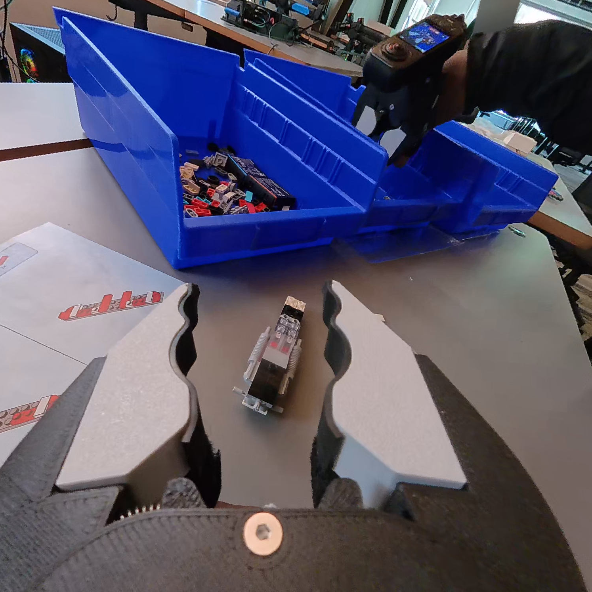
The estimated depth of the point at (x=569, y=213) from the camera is 0.97 metres.
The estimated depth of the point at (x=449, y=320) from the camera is 0.34 metres.
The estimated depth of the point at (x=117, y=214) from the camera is 0.28 metres.
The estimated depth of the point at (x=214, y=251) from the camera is 0.24 metres.
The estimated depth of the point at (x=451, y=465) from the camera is 0.07 metres.
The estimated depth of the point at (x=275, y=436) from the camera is 0.18 metres.
